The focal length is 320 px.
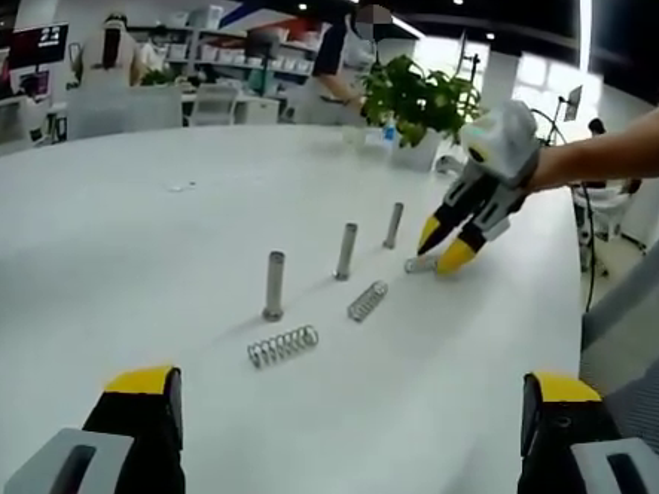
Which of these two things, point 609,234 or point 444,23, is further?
point 444,23

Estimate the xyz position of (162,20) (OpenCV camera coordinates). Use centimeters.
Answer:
(-260.3, -326.9, 327.7)

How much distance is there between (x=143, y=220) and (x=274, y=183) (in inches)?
10.00

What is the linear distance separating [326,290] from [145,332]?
0.544 feet

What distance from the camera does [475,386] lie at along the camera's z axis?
0.203m

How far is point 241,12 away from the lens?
3.931 m

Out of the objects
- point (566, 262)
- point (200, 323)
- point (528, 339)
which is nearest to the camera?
point (200, 323)

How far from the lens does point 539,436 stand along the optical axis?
62 mm

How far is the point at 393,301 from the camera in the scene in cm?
29.2

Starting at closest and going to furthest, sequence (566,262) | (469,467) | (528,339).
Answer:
(469,467)
(528,339)
(566,262)

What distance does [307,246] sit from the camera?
364 mm

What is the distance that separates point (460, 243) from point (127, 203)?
45.0 centimetres

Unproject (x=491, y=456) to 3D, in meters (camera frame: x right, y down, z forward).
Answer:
(0.097, 0.135, 0.147)

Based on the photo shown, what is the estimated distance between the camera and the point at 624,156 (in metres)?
0.235

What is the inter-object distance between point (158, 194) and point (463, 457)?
495 millimetres

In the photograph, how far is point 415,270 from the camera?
349 millimetres

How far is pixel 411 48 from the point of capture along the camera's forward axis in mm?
4659

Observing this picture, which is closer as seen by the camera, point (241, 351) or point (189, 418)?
point (189, 418)

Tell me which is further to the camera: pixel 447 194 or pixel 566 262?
pixel 566 262

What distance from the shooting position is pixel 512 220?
1.919ft

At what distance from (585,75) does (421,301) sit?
524.1 cm

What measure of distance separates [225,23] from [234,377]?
5.424 metres

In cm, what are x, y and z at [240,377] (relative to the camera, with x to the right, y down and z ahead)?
(-6.0, 8.6, 19.1)
